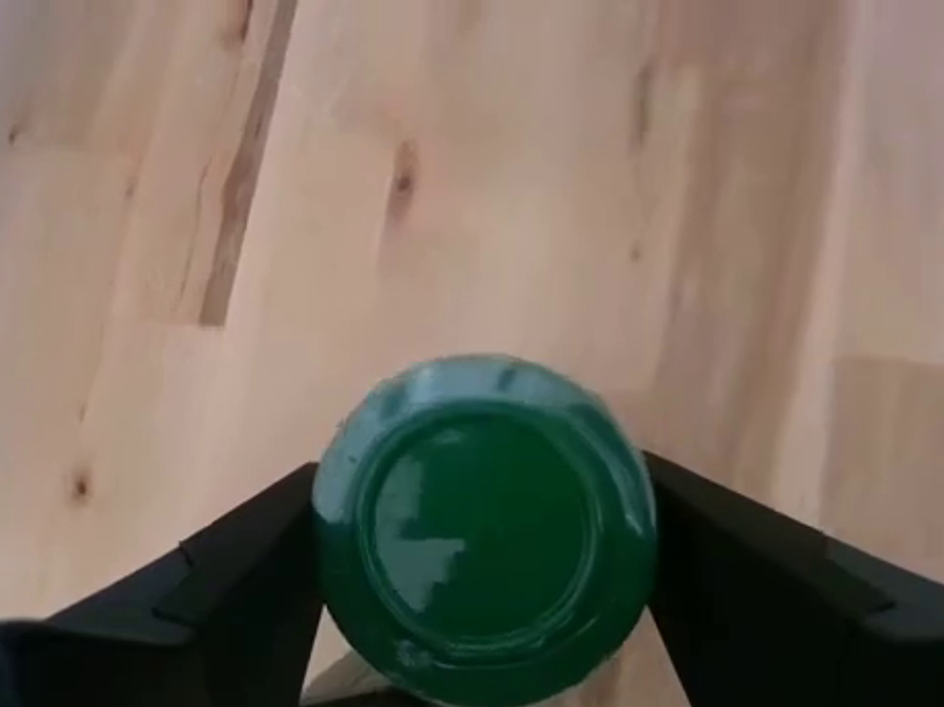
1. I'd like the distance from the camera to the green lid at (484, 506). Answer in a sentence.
The camera sees the green lid at (484, 506) at a depth of 8.3 centimeters.
